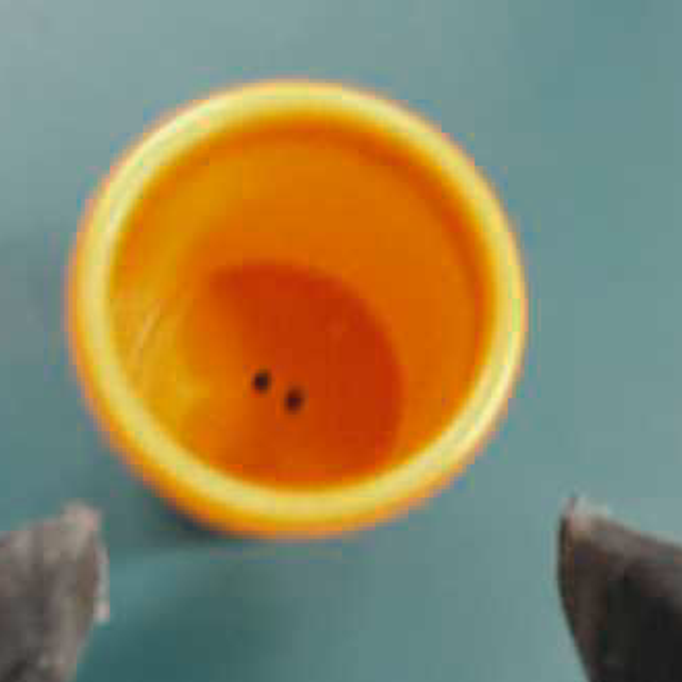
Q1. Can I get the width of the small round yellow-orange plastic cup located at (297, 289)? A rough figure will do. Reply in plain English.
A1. roughly 6 centimetres

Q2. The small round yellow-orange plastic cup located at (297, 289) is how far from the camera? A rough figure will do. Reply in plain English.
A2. About 21 centimetres from the camera.

